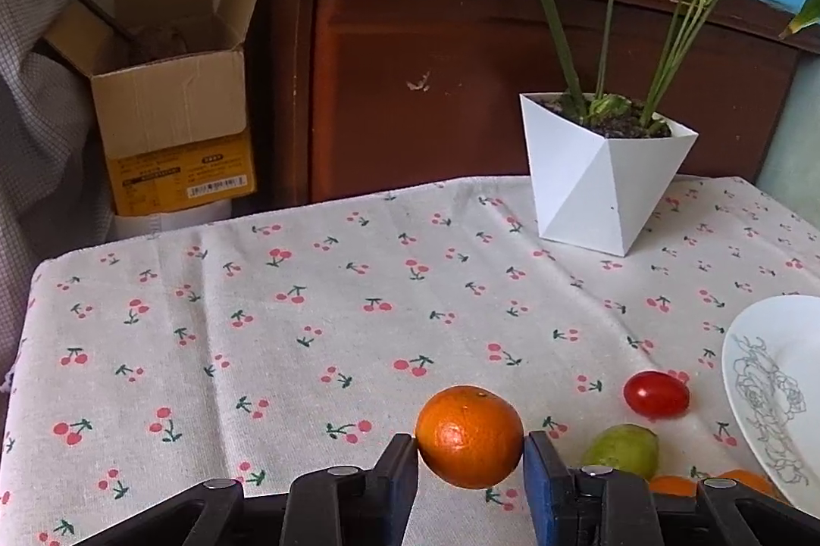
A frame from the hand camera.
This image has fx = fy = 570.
Operator: Is the breadth of the small red tomato located at (652, 394) smaller than 1 centimeter? (yes/no)
Robot: No
Operator: Give the 3D distance separating the white angular plant pot located at (597, 188) and the cardboard box located at (172, 120).
Robot: Roughly 31.6 centimeters
Operator: Compute the depth of the small red tomato located at (652, 394) in camera coordinates.
Robot: Roughly 23.9 centimeters
